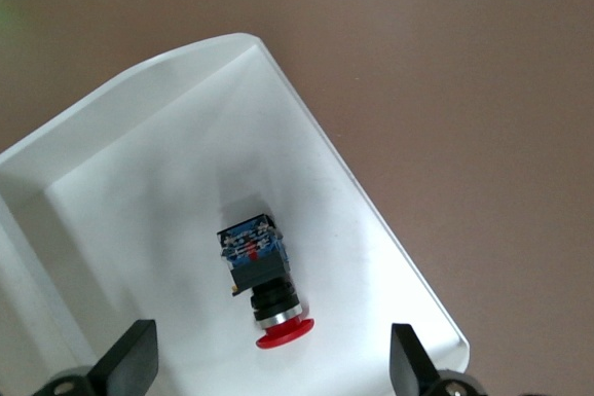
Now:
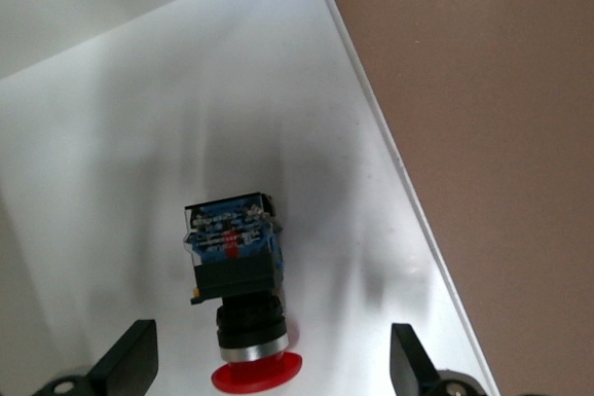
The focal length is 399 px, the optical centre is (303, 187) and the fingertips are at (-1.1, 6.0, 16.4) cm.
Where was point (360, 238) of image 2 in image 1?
[337, 231]
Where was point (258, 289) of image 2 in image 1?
[275, 276]
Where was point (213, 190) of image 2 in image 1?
[230, 218]
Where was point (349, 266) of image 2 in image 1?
[334, 252]
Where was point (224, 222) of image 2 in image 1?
[244, 237]
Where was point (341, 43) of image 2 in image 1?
[297, 105]
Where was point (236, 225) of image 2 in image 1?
[253, 238]
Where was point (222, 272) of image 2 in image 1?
[249, 270]
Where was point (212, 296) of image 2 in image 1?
[245, 288]
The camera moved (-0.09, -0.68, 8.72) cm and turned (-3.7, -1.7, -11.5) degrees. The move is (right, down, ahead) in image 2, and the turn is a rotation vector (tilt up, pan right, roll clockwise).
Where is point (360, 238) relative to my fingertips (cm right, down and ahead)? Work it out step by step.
Same point in image 1: (337, 231)
Lens distortion: small
Corrected for the turn = (337, 231) rotated by (3.7, 1.7, 11.5) degrees = (342, 212)
Shift in y = 212 - 238 = -26 px
Pixels from centre = 212 - 187 = 25 px
Depth = (focal length * move down - pixels from centre * move ahead) / shift = (399 * (-0.68) - 25 * 8.72) / (-26) = (-271.32 - 218) / (-26) = -489.32 / (-26) = 18.8 cm
Right of the camera = (x - centre x) * depth / focal length = (360 - 303) * 18.8 / 399 = 2.7 cm
Down from the camera = (y - centre y) * depth / focal length = (238 - 187) * 18.8 / 399 = 2.4 cm
Offset = (right, down, depth) - fingertips = (2.7, 2.4, 18.8) - (-1.1, 6.0, 16.4) = (3.8, -3.6, 2.4) cm
Between the fingers? no
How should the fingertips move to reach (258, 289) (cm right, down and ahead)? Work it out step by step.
Same point in image 1: (275, 276)
Lens distortion: small
Corrected for the turn = (275, 276) rotated by (3.7, 1.7, 11.5) degrees = (273, 243)
Shift in y = 243 - 289 = -46 px
Pixels from centre = 243 - 187 = 56 px
Depth = (focal length * move down - pixels from centre * move ahead) / shift = (399 * (-0.68) - 56 * 8.72) / (-46) = (-271.32 - 488.32) / (-46) = -759.64 / (-46) = 16.5 cm
Right of the camera = (x - centre x) * depth / focal length = (258 - 303) * 16.5 / 399 = -1.9 cm
Down from the camera = (y - centre y) * depth / focal length = (289 - 187) * 16.5 / 399 = 4.2 cm
Offset = (right, down, depth) - fingertips = (-1.9, 4.2, 16.5) - (-1.1, 6.0, 16.4) = (-0.8, -1.8, 0.1) cm
Between the fingers? maybe
